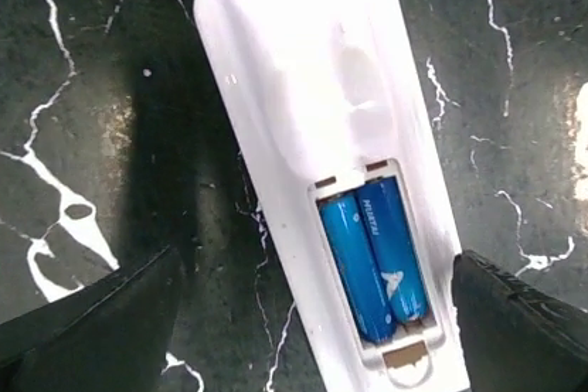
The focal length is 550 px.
- the blue battery @ 342,220 fingertip range: 1.5 centimetres.
